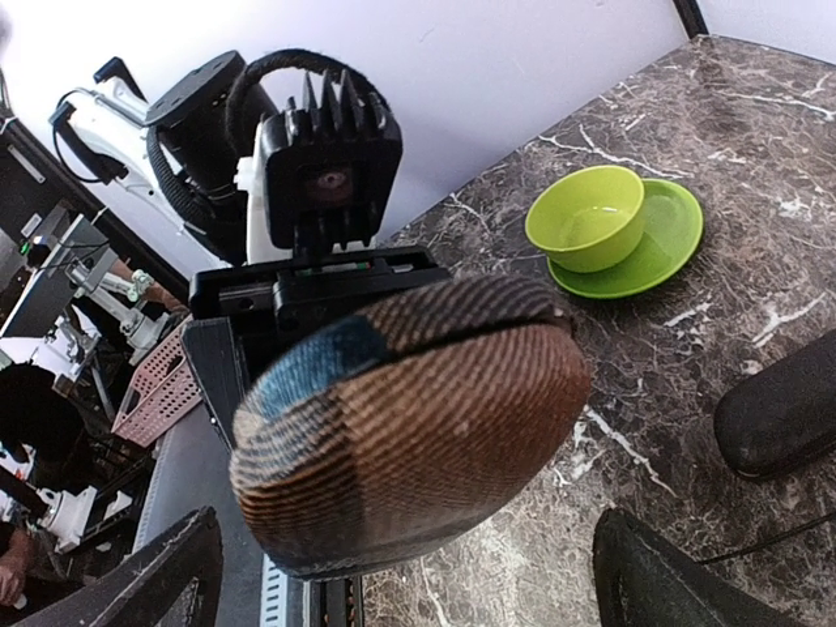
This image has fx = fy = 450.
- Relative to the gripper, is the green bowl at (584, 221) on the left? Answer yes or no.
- No
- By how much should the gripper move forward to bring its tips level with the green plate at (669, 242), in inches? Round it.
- About 10 inches
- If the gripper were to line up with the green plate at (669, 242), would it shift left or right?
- Right
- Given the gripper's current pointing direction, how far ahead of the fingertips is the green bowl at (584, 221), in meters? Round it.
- About 0.34 meters
